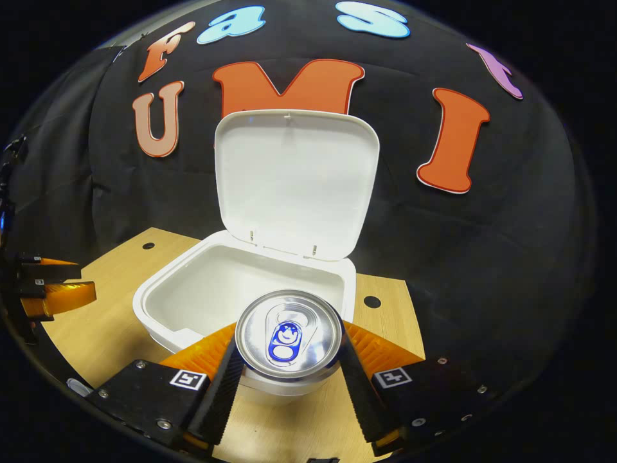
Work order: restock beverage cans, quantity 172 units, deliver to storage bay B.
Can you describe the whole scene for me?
A gripper with black and orange fingers holds a metal can with a blue tab above a light wooden table. Behind the can is a white container with its lid raised. Colorful letters are attached to a dark cloth backdrop, and part of another black and orange device shows at the left edge.
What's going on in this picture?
A robotic gripper is holding a drink can in front of an open white container on a wooden table.
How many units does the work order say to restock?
The work order says to restock 172 units.
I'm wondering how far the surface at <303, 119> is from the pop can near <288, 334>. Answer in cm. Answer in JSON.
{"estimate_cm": 22}
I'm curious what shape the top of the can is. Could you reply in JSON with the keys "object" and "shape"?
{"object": "top of the can", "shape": "round"}
